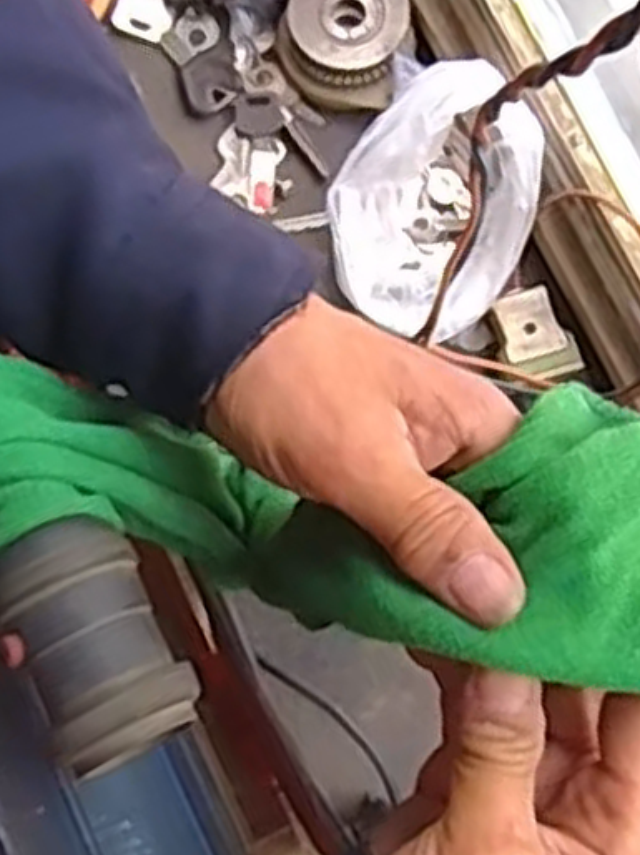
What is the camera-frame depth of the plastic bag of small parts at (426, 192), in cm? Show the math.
Edge pixels: (437, 62), (437, 344)
Real size across the line of sight ≈ 12.7 cm
Size in pixels = 344 - 62 = 282 px
Focal length ≈ 1190 px
Distance = focal length × real size / size in pixels = 1190 × 12.7 / 282 = 53.6 cm
